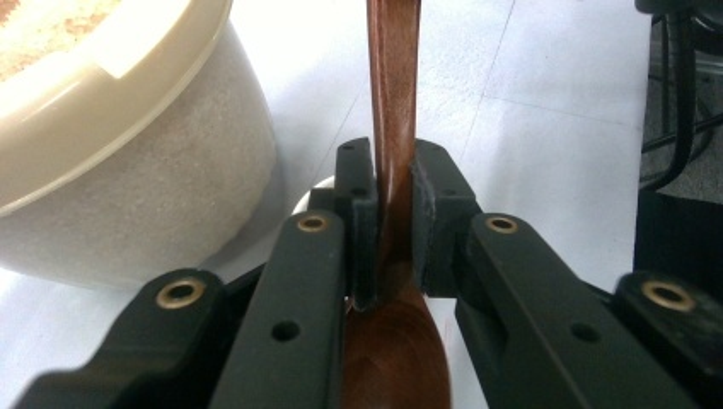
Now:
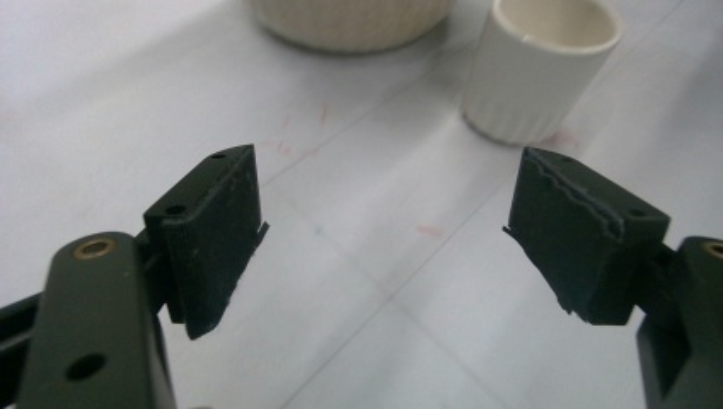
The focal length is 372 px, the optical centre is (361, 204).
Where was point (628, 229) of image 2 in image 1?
on the gripper
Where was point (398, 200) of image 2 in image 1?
out of view
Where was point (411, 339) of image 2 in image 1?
out of view
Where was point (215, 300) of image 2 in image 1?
on the gripper
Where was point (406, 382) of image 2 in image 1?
out of view
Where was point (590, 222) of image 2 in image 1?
on the gripper
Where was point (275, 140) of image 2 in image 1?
out of view
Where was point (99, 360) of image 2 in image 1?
on the gripper
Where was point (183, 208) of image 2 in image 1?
on the gripper
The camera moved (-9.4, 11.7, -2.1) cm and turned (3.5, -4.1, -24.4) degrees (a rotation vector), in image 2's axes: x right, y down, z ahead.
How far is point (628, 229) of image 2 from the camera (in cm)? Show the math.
In image 1: it moves with the camera, so can't triangulate
Depth: about 7.3 cm
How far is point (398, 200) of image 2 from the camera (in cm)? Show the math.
In image 1: out of view, so can't triangulate
Depth: about 20.4 cm
